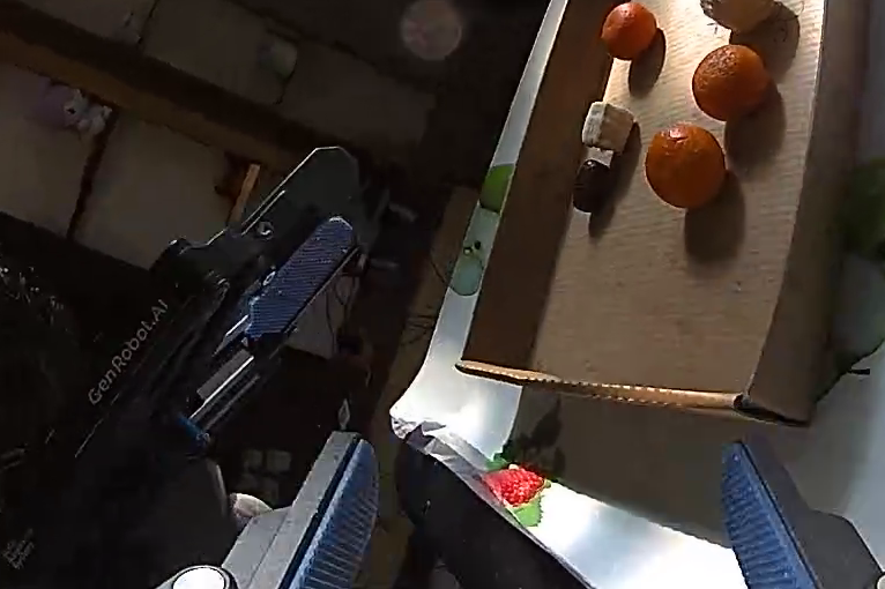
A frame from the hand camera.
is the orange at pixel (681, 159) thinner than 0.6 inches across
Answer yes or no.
No.
